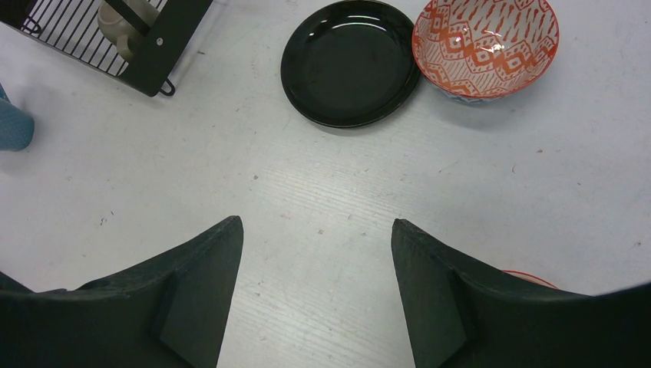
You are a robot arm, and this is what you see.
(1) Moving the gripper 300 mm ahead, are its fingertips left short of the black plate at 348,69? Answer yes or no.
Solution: No
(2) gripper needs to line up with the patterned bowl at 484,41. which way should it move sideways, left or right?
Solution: Right
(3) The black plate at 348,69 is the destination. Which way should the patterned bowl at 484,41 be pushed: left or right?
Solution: Left
